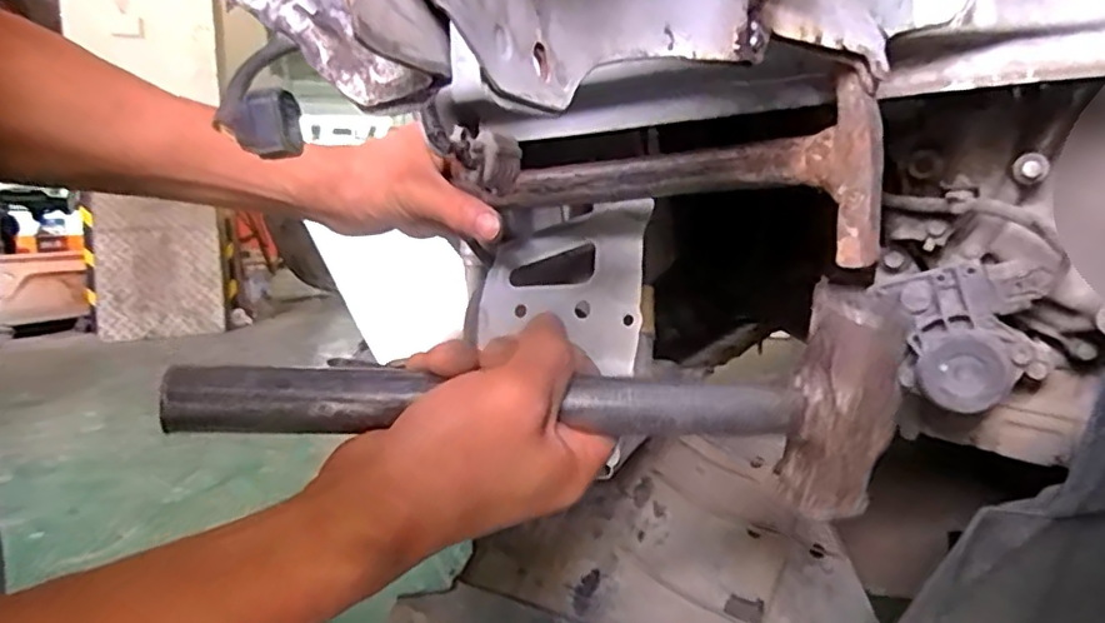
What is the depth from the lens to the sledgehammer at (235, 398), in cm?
31.6
